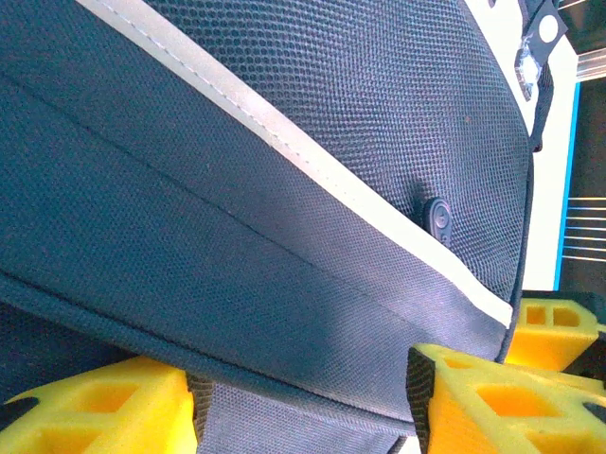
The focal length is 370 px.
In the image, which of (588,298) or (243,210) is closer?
(243,210)

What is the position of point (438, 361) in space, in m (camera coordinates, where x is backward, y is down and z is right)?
(-0.077, 0.028, 0.029)

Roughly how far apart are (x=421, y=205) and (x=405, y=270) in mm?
22

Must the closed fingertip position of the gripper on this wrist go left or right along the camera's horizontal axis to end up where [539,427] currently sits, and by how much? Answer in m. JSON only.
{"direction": "right", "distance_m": 0.035}

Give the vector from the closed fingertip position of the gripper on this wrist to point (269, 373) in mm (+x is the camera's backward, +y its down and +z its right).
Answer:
(6, 0, -9)

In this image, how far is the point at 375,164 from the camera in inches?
4.19

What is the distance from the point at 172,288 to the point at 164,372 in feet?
0.054

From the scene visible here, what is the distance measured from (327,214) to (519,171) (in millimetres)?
104

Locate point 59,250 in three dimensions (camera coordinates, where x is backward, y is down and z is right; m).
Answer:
(-0.062, 0.004, -0.042)

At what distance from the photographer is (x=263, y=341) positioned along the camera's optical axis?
8.5 cm

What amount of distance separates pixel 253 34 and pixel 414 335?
97mm

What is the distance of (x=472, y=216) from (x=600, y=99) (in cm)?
76.5

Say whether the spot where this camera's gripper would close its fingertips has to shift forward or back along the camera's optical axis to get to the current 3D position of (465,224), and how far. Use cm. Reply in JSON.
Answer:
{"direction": "forward", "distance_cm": 4.1}

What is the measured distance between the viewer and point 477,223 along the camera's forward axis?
138mm

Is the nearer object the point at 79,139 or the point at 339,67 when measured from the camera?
the point at 79,139

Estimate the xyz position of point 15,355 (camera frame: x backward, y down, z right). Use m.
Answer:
(-0.070, 0.025, -0.055)

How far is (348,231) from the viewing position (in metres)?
0.099

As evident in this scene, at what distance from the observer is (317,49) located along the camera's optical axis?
0.300ft

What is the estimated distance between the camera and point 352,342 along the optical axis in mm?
101

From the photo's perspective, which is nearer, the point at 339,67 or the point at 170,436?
the point at 170,436

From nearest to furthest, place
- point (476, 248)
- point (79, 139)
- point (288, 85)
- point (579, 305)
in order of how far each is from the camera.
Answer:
1. point (79, 139)
2. point (288, 85)
3. point (476, 248)
4. point (579, 305)

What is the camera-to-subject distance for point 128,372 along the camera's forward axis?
0.239 feet

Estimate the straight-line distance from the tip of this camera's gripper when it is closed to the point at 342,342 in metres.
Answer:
0.012

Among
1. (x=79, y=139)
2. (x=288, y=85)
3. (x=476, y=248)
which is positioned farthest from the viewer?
(x=476, y=248)

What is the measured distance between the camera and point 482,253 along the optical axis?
0.459 ft

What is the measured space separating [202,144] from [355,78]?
4.9 centimetres

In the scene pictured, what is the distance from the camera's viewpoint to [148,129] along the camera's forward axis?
6.9cm
